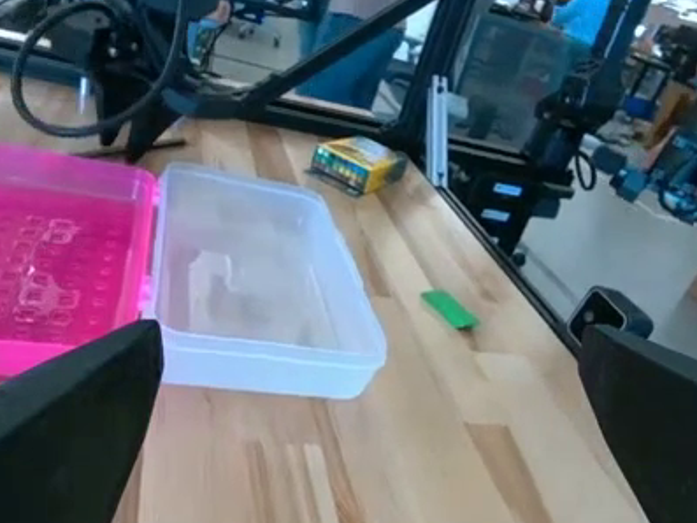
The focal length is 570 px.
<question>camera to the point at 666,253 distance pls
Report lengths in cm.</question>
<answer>Approximately 342.3 cm</answer>
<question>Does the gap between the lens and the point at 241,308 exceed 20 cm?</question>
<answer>Yes</answer>
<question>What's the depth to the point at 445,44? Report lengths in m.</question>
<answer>Approximately 0.725 m</answer>
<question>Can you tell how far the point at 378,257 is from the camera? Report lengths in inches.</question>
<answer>Approximately 19.7 in</answer>
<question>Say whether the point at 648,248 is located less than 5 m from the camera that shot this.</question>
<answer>Yes</answer>
